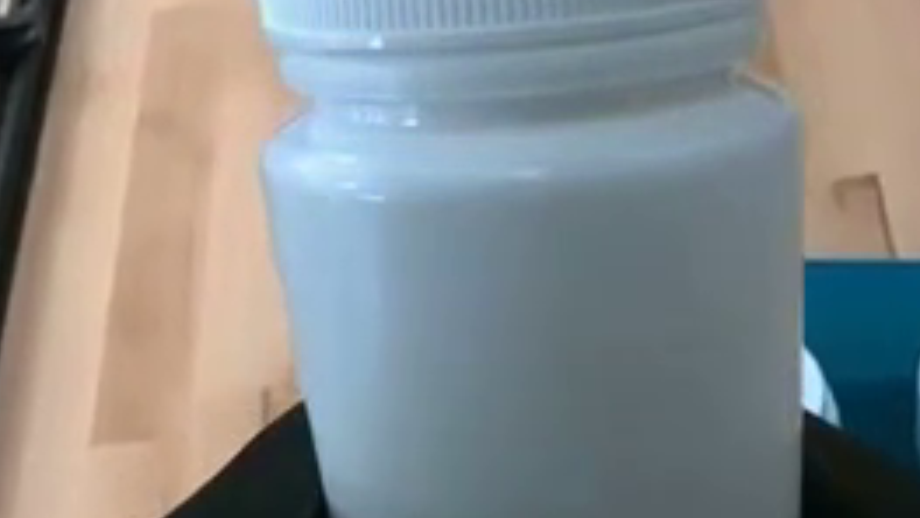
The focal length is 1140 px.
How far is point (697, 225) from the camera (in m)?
0.070
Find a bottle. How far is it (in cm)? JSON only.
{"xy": [529, 169], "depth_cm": 6.7}
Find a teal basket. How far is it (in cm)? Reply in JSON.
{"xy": [872, 295], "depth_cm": 33.2}
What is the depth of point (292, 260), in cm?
7.7
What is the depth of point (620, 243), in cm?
6.8
